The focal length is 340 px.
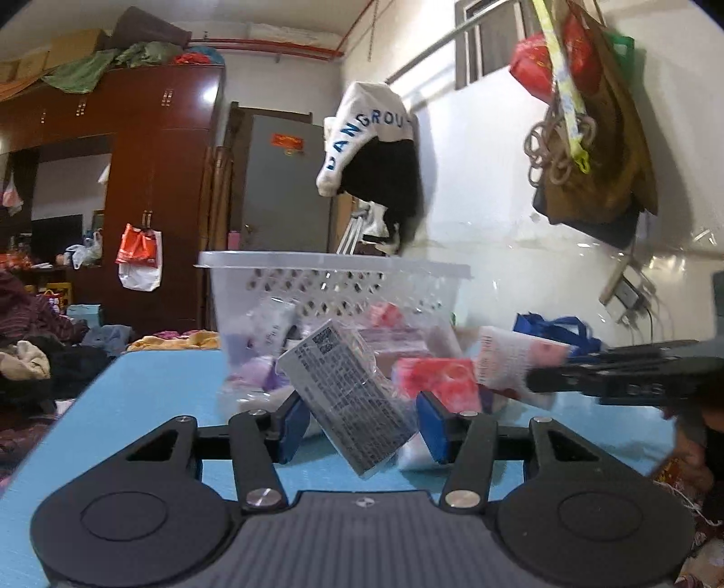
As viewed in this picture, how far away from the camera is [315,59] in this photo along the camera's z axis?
101.63 inches

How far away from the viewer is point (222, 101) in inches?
94.10

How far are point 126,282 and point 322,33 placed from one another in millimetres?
2885

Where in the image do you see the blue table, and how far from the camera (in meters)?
[149, 398], 0.262 meters

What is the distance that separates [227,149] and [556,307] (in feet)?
9.164

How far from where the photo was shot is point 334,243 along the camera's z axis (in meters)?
2.864

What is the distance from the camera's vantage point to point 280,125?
98.30 inches

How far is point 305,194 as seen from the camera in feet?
8.941

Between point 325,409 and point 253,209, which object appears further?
point 253,209

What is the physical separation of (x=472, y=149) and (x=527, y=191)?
34.8 cm

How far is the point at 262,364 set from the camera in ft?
0.914

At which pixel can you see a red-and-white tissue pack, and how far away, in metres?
(437, 378), 0.216 metres

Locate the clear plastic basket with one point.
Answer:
(335, 267)

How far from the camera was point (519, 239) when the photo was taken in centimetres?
94.9

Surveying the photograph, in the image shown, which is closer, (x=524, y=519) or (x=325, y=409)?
(x=524, y=519)

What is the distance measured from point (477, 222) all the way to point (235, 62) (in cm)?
290.1

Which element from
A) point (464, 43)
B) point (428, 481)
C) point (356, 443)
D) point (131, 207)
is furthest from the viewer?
point (131, 207)

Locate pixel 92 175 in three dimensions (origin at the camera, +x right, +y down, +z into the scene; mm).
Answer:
(-2345, -1271, 2019)

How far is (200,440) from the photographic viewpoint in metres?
0.089

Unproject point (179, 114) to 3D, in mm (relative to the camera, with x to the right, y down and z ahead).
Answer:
(-1358, -1547, 1891)

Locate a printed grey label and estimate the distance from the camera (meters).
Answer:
[349,394], 0.144 meters
